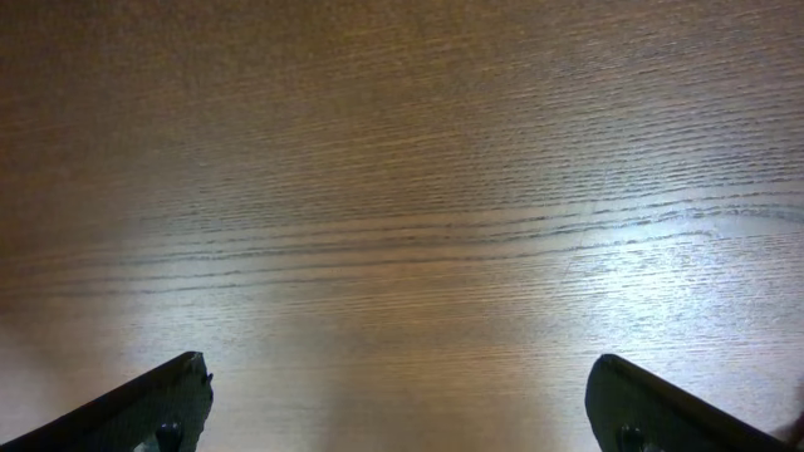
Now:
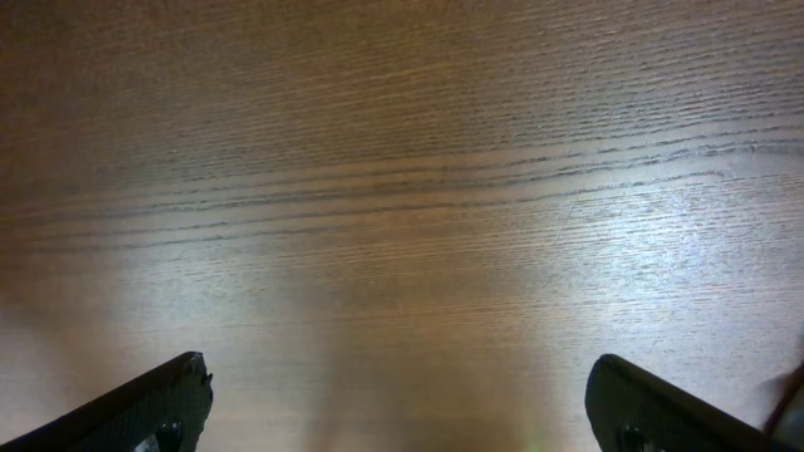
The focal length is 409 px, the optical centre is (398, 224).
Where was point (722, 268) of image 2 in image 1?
[716, 321]
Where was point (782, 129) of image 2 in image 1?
[761, 195]
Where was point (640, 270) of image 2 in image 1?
[636, 322]
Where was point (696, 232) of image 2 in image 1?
[688, 287]
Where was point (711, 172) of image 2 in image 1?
[699, 232]
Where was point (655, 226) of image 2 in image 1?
[649, 281]
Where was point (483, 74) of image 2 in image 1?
[485, 143]
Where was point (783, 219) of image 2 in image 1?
[770, 276]
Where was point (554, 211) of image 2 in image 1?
[553, 266]
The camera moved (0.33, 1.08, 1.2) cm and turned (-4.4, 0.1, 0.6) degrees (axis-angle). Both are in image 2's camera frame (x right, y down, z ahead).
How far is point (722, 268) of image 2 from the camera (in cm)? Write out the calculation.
Match in image 1: (716, 321)
Lens distortion: small
Without the rotation = (716, 321) rotated by (4.4, -0.1, -0.6) degrees = (711, 285)
Shift in y = 285 - 268 = 17 px
Pixels from centre = 285 - 224 = 61 px
Depth = (focal length · move down - pixels from centre · move ahead) / shift = (409 · 1.08 - 61 · 1.2) / 17 = (441.72 - 73.2) / 17 = 368.52 / 17 = 21.7 cm
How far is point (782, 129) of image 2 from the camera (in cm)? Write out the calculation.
Match in image 1: (761, 195)
Lens distortion: small
Without the rotation = (761, 195) rotated by (4.4, -0.1, -0.6) degrees = (762, 159)
Shift in y = 159 - 129 = 30 px
Pixels from centre = 159 - 224 = -65 px
Depth = (focal length · move down - pixels from centre · move ahead) / shift = (409 · 1.08 - (-65) · 1.2) / 30 = (441.72 - (-78)) / 30 = 519.72 / 30 = 17.3 cm
